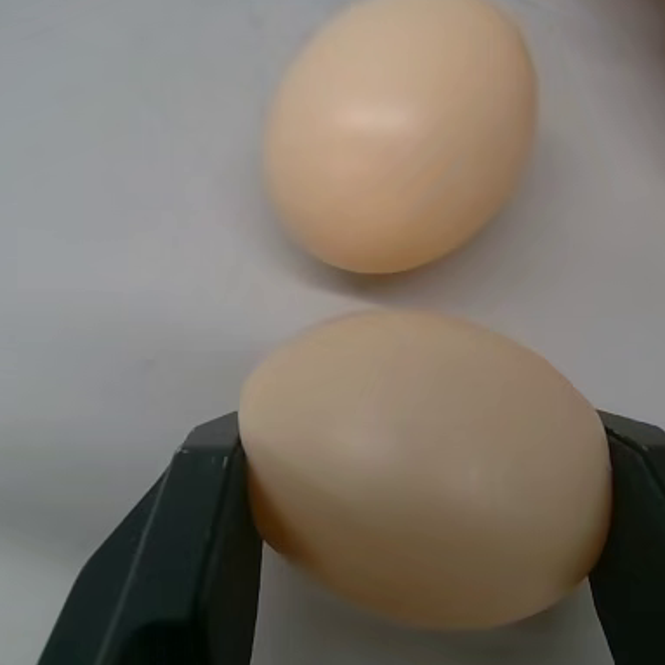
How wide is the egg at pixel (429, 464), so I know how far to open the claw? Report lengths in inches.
about 1.6in
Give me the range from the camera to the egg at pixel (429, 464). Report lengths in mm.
about 73mm
